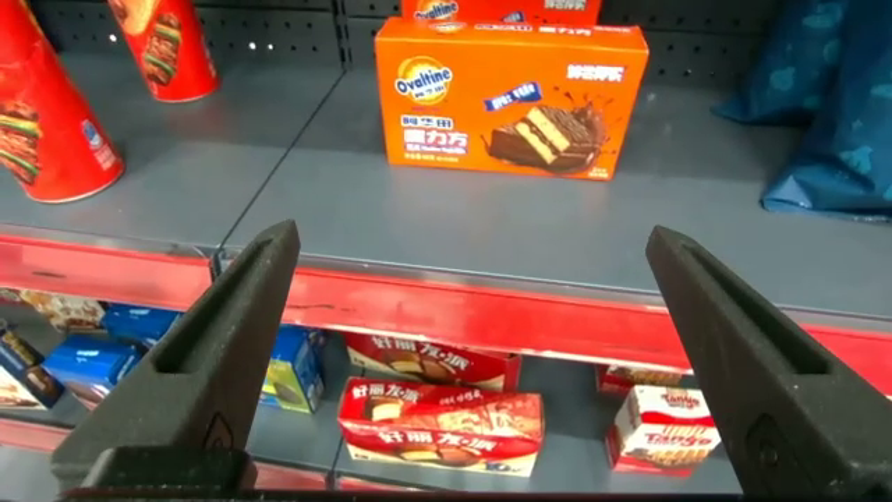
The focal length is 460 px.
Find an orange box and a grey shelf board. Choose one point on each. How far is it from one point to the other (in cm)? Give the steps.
Orange box: at (509, 95), depth ≈ 33.4 cm
Grey shelf board: at (484, 225), depth ≈ 32.8 cm
Gap in the image plane ≈ 9.7 cm
Depth gap = 33.4 - 32.8 = 0.6 cm
Distance = sqrt(gap in the image plane^2 + depth gap^2) = sqrt(9.7^2 + 0.6^2) = 9.7 cm
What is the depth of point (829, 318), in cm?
26.9
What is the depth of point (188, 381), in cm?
7.4
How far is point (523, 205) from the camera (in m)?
0.346
